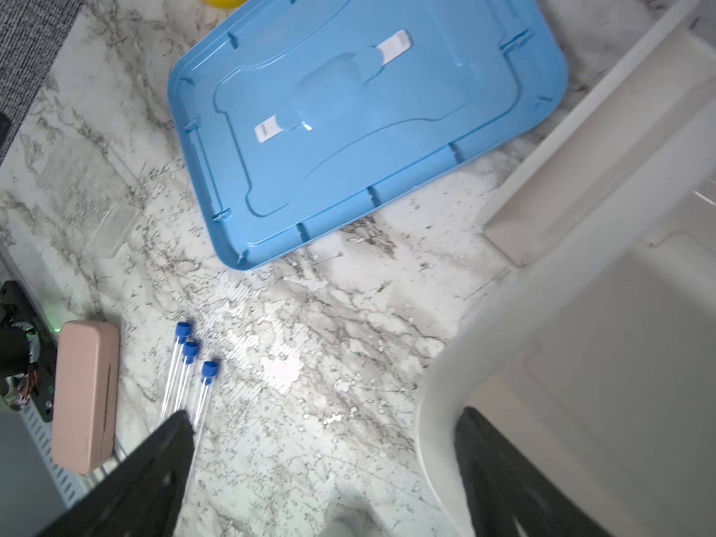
real distance point 208,453 to point 662,316:
41.3 cm.
real distance point 11,236 to point 156,443:
58.0 cm.
real distance point 451,27 to point 44,348:
59.5 cm.
viewer distance to point 451,27:
26.4 cm.
viewer distance to point 44,348:
35.9 cm.
closest between point 156,443 and point 208,453:
Point 156,443.
sensor-to-point 11,236 distance:
38.9 cm.
point 316,324 observed depth:
29.3 cm.
